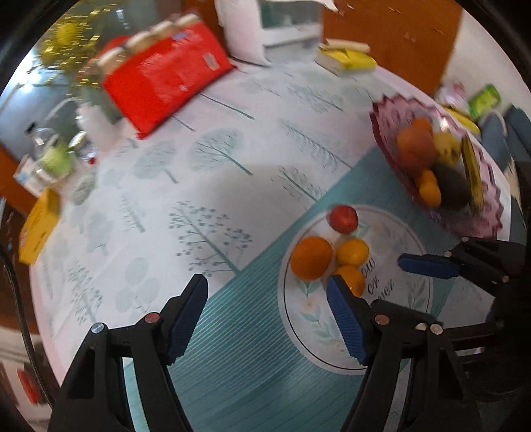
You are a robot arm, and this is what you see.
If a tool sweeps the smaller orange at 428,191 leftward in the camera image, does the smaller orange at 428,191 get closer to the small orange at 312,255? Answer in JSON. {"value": "yes"}
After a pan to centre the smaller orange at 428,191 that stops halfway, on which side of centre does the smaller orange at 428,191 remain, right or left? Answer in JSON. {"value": "right"}
